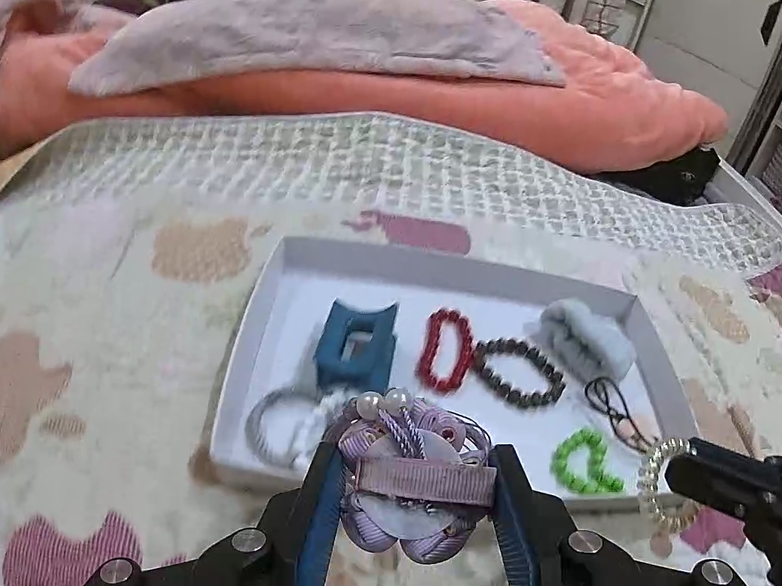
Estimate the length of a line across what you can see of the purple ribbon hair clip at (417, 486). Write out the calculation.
True size ≈ 4.8 cm
Edges: (398, 388), (432, 563)
Size in the image = √((432 - 398)² + (563 - 388)²) = 178 px
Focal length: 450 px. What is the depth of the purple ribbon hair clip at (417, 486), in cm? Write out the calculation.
Distance = focal length × true size / size in the image = 450 × 4.8 / 178 = 12.1 cm
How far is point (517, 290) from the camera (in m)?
0.40
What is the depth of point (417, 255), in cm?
38.0
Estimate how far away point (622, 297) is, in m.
0.41
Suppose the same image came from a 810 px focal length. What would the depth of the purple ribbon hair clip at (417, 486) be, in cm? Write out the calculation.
Distance = focal length × true size / size in the image = 810 × 4.8 / 178 = 21.8 cm
